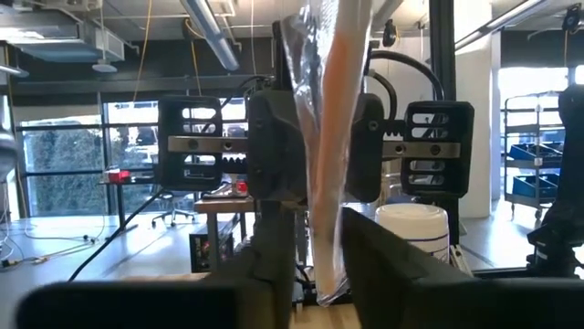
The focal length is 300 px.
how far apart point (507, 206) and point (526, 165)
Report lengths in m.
~0.570 m
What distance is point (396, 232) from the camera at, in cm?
~42.2 cm
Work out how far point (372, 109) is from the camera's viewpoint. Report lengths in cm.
~16.1 cm
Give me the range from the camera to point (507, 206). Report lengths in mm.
~3868 mm
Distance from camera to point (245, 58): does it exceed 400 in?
nope
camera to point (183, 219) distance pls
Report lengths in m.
~4.299 m
